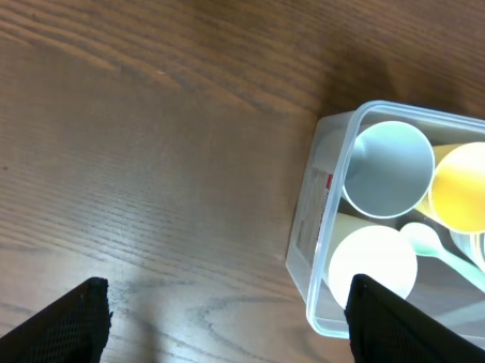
- Along the approach direction, how far must the gripper still advance to reach the container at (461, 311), in centimetres?
- 21.8 centimeters
- The pale white cup at (374, 252) — depth, in centimetres?
- 27.5 centimeters
- how far should the hand go to the side and up or down to be in front of the container
Answer in centimetres.
- 28.0 centimeters to the right, 25.1 centimeters down
- What lateral offset do the fingertips have to make up to be aligned with the pale white cup at (374, 252), in centimetres?
- 12.2 centimeters to the right
